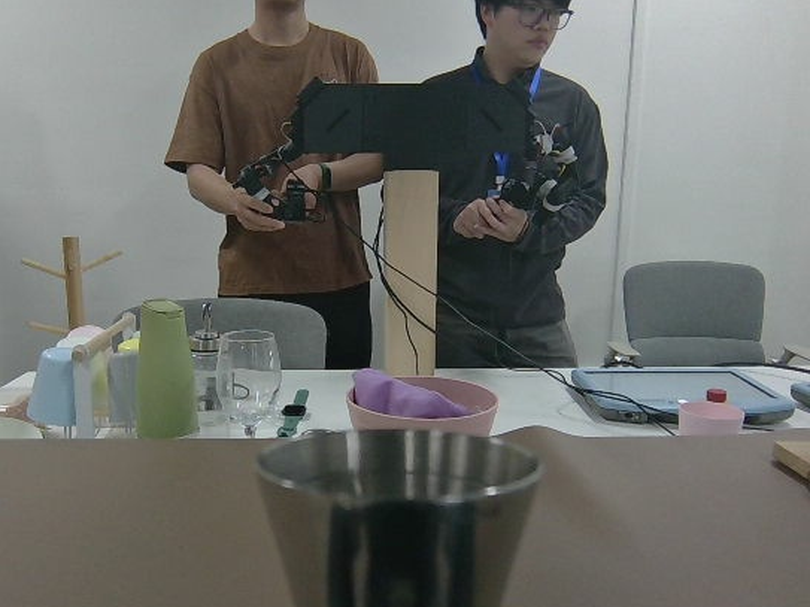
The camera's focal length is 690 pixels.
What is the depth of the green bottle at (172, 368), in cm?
75.6
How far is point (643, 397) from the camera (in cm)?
112.3
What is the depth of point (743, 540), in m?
0.51
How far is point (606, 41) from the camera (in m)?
2.47
